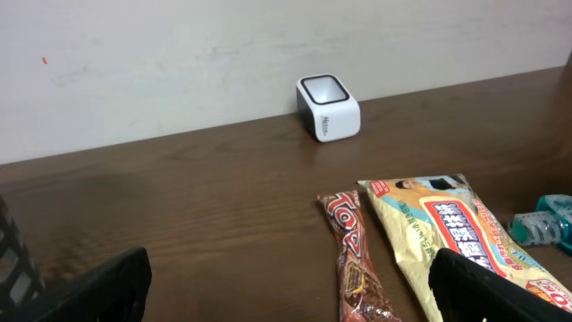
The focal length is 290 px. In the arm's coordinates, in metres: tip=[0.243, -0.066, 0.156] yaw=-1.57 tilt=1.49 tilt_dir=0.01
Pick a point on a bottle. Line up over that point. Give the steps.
Bottle: pixel (541, 227)
Going straight down, the gripper lands: below the image
Gap right in the image ≈ 0.245 m
Gap up in the image ≈ 0.149 m
Image right, in the arm's axes = (cos(yaw), sin(yaw)) = (cos(-1.57), sin(-1.57)) = (0.001, -1.000)
Image up, in the arm's axes = (-sin(yaw), cos(yaw)) = (1.000, 0.001)
Move = gap right × image right + gap up × image up = 0.245 × (0.001, -1.000) + 0.149 × (1.000, 0.001) = (0.149, -0.245) m
Goal = tip + move = (0.243, -0.066) + (0.149, -0.245) = (0.392, -0.311) m
Length of the move = √(0.149² + (-0.245)²) = 0.287 m
Lined up already (within 0.02 m)? 0.287 ≥ 0.02, so no
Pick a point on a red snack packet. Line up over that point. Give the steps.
Red snack packet: pixel (366, 305)
Going straight down, the gripper lands: below the image
Gap right in the image ≈ 0.057 m
Gap up in the image ≈ 0.077 m
Image right, in the arm's axes = (cos(yaw), sin(yaw)) = (cos(-1.57), sin(-1.57)) = (0.001, -1.000)
Image up, in the arm's axes = (-sin(yaw), cos(yaw)) = (1.000, 0.001)
Move = gap right × image right + gap up × image up = 0.057 × (0.001, -1.000) + 0.077 × (1.000, 0.001) = (0.077, -0.057) m
Goal = tip + move = (0.243, -0.066) + (0.077, -0.057) = (0.320, -0.123) m
Length of the move = √(0.077² + (-0.057)²) = 0.096 m
Lined up already (within 0.02 m)? 0.096 ≥ 0.02, so no
